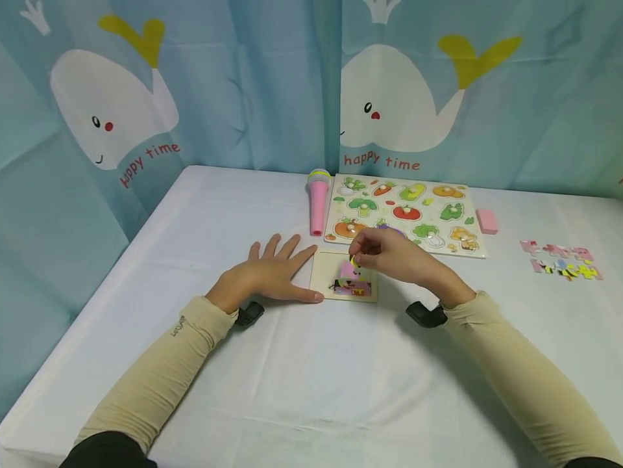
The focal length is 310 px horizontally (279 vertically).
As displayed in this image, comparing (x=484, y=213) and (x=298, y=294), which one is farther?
(x=484, y=213)

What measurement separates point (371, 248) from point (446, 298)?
14.8cm

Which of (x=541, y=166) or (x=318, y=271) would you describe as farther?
(x=541, y=166)

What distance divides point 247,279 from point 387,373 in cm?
23.7

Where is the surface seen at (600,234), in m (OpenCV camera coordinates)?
(0.583, 0.000, 0.606)

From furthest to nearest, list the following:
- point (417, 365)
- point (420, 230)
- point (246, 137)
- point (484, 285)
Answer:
point (246, 137) > point (420, 230) > point (484, 285) > point (417, 365)

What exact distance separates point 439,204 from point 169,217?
552 mm

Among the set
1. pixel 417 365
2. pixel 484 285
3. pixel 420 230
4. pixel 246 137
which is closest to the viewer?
pixel 417 365

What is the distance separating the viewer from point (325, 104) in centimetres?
58.4

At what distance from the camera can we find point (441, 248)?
0.56m

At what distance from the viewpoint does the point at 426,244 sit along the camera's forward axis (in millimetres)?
566

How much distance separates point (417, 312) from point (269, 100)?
1.606ft

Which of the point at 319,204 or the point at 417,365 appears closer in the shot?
the point at 417,365

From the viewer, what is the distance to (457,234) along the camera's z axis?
0.58 meters

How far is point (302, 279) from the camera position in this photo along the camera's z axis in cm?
51.6

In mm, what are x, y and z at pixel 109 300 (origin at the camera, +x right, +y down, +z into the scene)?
(-311, 114, 483)

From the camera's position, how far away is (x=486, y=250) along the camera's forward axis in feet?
1.84

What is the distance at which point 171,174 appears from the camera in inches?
29.91

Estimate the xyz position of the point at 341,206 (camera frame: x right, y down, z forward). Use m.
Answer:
(0.063, -0.063, 0.644)

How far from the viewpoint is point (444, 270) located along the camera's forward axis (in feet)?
1.24

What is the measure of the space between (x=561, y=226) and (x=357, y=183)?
426 mm

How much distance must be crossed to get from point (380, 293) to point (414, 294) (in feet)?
0.18

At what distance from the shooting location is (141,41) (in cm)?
52.1
